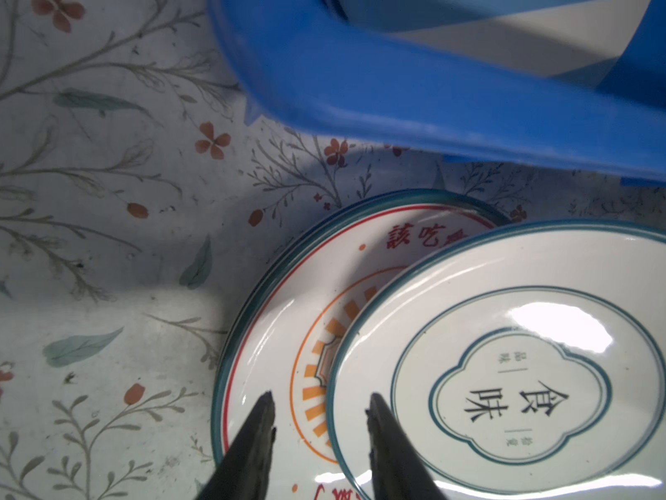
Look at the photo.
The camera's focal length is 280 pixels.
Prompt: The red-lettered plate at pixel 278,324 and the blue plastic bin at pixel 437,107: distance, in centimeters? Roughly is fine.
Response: 10 centimeters

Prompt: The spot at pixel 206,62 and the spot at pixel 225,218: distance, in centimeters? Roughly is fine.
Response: 6 centimeters

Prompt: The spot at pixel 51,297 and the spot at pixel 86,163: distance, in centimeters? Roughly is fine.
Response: 6 centimeters

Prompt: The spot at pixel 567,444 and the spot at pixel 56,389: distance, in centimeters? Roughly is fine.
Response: 26 centimeters

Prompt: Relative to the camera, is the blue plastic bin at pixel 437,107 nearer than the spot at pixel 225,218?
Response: Yep

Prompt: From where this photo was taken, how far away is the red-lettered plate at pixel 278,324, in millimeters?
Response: 126 millimeters

